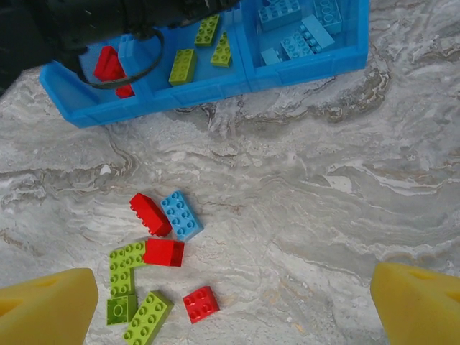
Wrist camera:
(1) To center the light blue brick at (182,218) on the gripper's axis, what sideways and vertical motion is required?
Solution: 2.5 inches left / 5.6 inches down.
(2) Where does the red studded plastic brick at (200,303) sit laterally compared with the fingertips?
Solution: 1.5 inches left.
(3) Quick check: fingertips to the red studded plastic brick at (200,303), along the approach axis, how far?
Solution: 6.4 inches.
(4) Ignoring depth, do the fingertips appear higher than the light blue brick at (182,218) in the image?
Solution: No.
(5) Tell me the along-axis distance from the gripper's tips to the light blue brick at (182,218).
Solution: 9.5 inches.
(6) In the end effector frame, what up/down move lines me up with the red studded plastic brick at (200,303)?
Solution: 8.2 inches down.
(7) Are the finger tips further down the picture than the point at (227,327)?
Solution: No.
